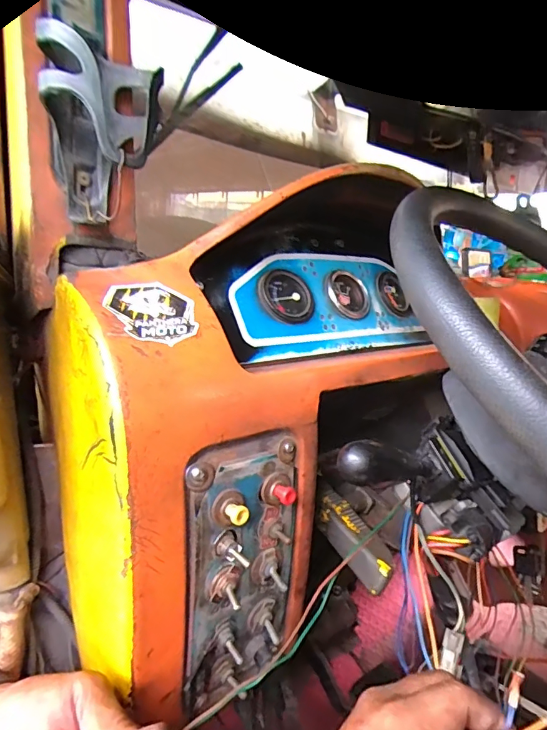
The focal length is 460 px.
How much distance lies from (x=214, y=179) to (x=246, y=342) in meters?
0.914

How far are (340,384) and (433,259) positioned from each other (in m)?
0.163

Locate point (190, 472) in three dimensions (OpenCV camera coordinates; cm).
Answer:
(-5.4, 7.1, 29.9)

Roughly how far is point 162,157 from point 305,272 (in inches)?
28.95

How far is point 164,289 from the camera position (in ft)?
1.089

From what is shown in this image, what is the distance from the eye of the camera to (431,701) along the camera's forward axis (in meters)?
0.251

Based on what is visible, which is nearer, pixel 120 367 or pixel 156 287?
pixel 120 367

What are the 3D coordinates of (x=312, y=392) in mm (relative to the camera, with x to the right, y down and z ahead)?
(31, 22, 360)

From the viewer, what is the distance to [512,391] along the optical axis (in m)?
0.193

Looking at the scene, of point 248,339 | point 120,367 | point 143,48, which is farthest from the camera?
point 143,48

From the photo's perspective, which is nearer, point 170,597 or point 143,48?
point 170,597

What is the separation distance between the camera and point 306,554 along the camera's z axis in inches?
15.04

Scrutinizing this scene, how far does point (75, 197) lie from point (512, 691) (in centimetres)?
42.8

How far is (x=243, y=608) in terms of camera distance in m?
0.352

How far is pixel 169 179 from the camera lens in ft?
3.489

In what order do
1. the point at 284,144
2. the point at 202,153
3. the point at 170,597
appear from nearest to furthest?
the point at 170,597 < the point at 284,144 < the point at 202,153

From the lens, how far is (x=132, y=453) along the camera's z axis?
0.882ft

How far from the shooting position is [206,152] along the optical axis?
112.1 centimetres

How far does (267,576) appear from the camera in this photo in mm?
354

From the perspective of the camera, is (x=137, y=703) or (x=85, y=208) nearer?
(x=137, y=703)

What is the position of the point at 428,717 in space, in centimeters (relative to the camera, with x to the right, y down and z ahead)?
(8.3, 18.9, 24.4)

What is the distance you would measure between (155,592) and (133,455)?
0.096m

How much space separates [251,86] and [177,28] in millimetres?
198
